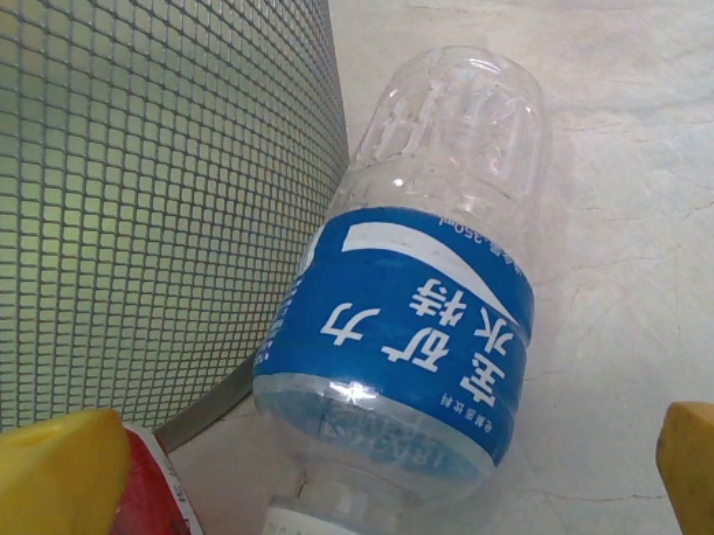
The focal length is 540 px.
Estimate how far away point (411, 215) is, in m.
0.127
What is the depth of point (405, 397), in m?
0.104
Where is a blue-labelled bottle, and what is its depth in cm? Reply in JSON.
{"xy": [391, 361], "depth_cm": 10.6}
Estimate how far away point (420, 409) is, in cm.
10.4
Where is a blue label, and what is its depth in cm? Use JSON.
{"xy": [406, 307], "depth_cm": 11.2}
